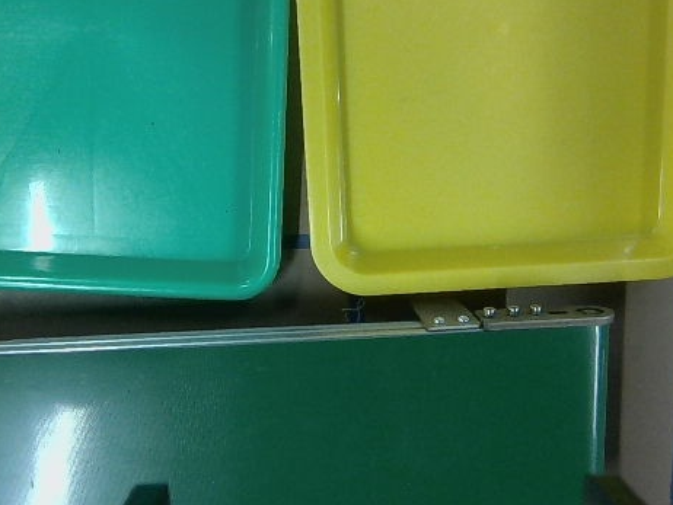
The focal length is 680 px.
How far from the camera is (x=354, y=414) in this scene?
0.415m

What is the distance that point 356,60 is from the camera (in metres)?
0.438

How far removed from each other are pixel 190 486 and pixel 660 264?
0.332m

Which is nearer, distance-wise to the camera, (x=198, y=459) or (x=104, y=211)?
(x=198, y=459)

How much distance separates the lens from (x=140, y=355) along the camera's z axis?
0.401m

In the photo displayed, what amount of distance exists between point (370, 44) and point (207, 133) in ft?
0.395

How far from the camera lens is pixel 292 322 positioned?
47.4cm

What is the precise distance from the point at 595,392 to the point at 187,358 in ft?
0.818

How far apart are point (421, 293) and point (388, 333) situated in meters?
0.077

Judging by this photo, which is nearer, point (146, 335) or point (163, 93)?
point (146, 335)

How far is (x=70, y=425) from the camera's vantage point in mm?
409

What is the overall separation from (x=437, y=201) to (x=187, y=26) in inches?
7.83

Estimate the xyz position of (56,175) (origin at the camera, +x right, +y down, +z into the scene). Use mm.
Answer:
(-185, -51, 444)

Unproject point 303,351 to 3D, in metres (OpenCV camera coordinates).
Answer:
(-0.020, 0.059, 0.405)

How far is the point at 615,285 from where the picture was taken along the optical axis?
0.478m

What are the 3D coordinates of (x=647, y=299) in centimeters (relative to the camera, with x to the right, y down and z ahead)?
(21.9, 3.3, 48.1)

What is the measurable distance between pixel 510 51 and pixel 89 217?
298mm

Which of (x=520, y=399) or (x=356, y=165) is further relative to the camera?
(x=356, y=165)

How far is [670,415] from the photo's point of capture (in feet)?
1.643

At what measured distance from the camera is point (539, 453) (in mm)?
425

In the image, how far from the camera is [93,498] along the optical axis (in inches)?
16.50
